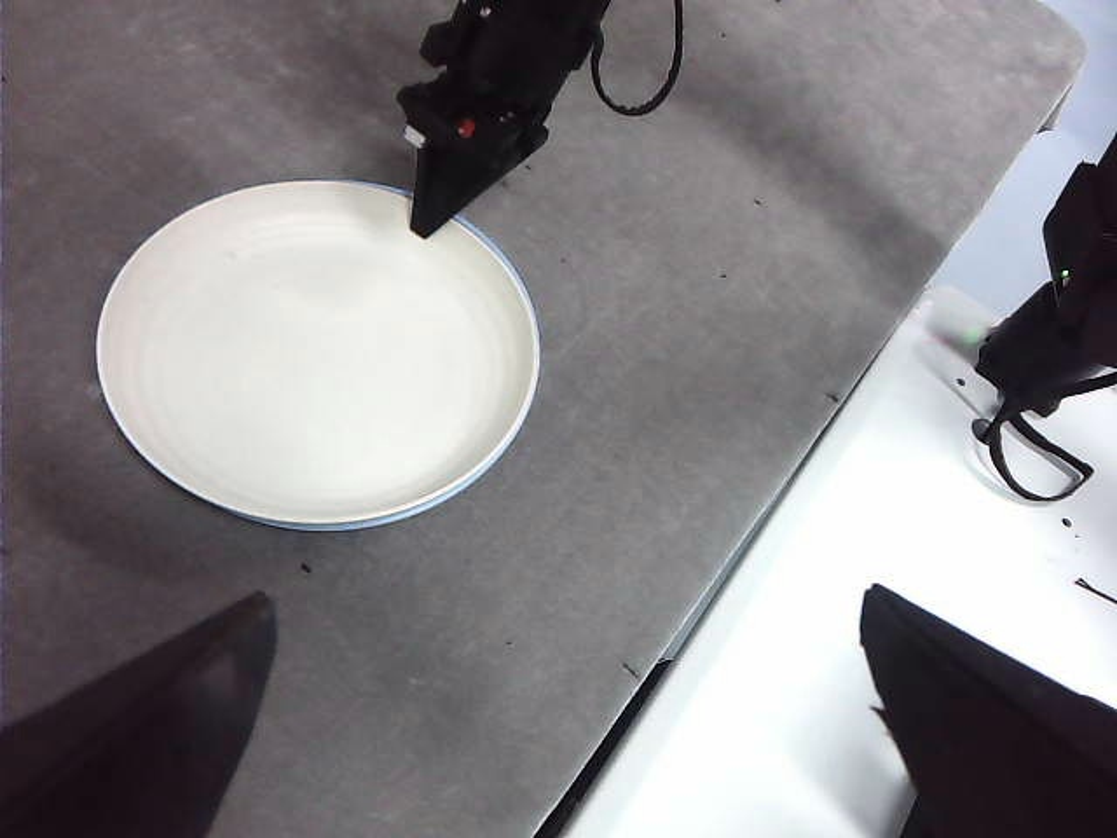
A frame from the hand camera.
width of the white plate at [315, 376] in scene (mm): 213
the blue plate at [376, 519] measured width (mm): 213
